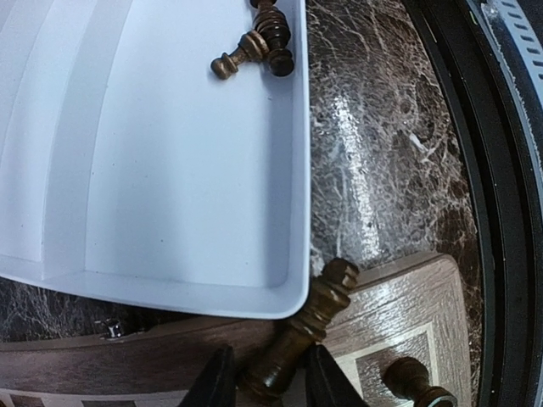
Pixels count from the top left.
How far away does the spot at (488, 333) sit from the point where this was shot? Somewhere near 116 mm.
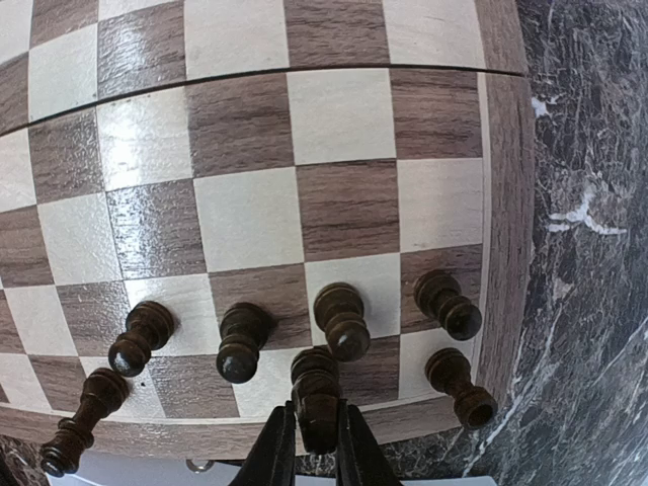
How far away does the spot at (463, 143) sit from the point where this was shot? Somewhere near 101 mm.
